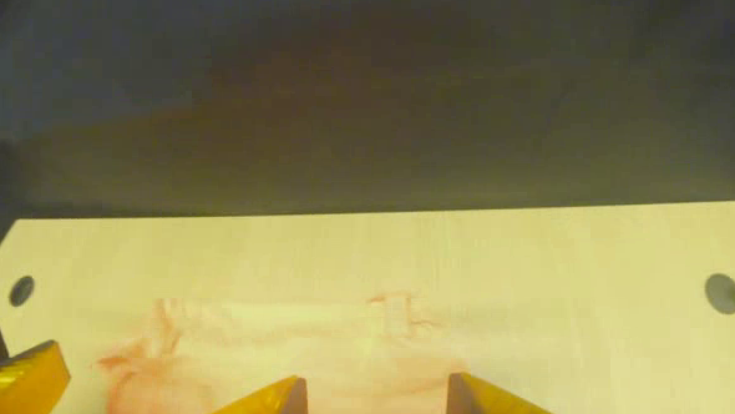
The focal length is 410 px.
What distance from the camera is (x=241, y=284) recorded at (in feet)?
1.413

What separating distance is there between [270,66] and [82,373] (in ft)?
1.423

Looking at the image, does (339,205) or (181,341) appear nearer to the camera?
(181,341)

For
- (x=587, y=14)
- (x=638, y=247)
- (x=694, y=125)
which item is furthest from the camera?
(x=638, y=247)

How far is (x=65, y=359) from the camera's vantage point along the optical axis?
0.349m

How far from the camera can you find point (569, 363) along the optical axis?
1.054 ft

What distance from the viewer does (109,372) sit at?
0.342 metres

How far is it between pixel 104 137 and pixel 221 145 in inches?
5.92

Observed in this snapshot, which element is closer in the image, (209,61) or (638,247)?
(209,61)

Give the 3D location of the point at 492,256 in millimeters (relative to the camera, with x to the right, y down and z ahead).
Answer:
(142, 63, 434)

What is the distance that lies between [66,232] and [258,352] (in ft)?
1.374

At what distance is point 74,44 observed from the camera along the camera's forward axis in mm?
286

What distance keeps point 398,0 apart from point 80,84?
0.339m

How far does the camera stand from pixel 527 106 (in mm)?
344

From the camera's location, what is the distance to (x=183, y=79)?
33.9cm

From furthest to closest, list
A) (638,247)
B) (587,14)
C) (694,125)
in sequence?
(638,247) → (694,125) → (587,14)

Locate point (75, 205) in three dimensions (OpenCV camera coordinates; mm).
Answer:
(-404, -6, 444)

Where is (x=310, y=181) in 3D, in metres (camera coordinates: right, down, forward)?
(-0.067, -0.034, 0.466)

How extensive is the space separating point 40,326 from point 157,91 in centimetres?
39.1

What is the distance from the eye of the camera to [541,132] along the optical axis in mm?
369

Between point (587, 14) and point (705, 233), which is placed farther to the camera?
point (705, 233)

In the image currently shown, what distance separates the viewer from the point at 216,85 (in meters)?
0.348

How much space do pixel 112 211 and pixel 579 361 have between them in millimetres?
595
